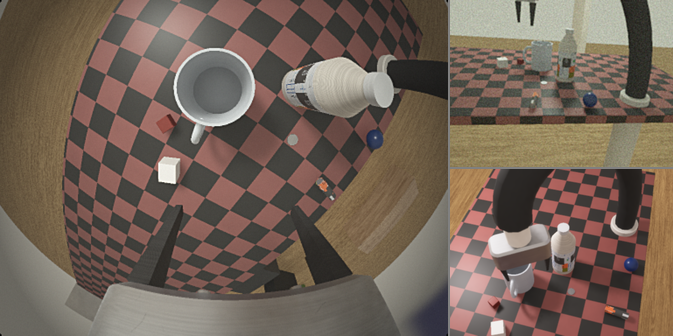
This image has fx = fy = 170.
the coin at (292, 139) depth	292 mm
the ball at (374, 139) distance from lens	253 mm
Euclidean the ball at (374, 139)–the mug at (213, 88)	328 mm
